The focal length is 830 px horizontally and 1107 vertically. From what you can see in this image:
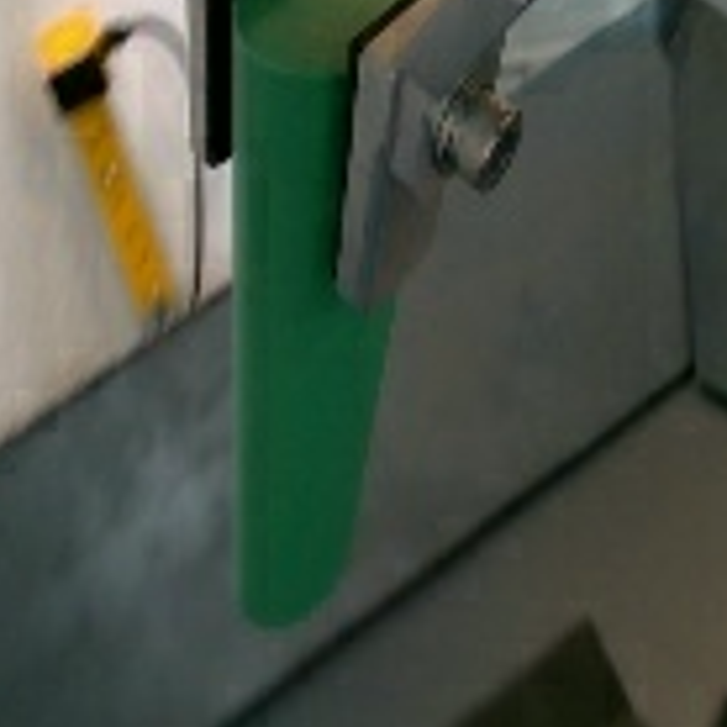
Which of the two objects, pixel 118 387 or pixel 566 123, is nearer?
pixel 118 387

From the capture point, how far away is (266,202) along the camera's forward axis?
0.14 metres

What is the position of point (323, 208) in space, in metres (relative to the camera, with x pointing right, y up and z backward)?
(-0.007, 0.020, -0.144)

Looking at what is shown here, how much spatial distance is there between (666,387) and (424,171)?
0.54 meters

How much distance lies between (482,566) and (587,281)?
18.1 cm

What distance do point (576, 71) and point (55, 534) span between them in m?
0.48

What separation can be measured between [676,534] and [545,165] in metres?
0.23

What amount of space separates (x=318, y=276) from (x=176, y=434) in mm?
439

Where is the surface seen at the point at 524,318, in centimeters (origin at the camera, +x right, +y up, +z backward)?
(11.4, 2.4, -61.6)

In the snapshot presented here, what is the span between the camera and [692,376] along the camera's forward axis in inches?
24.31

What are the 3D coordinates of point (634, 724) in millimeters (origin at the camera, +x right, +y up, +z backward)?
(137, -138, -442)

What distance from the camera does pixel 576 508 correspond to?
56.9 cm

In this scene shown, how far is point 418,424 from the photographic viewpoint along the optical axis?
0.59 meters

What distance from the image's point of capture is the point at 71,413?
1.875 ft

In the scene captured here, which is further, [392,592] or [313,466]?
[392,592]

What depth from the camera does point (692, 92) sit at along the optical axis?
66.5cm

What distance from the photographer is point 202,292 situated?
0.70m

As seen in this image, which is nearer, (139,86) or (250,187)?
(250,187)

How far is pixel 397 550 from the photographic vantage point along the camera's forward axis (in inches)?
22.19

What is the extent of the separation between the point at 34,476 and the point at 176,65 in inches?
10.50

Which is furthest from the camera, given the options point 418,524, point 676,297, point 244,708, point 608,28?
point 608,28

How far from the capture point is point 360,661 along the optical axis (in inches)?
21.15

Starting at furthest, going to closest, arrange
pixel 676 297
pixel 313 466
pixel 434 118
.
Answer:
pixel 676 297 → pixel 313 466 → pixel 434 118
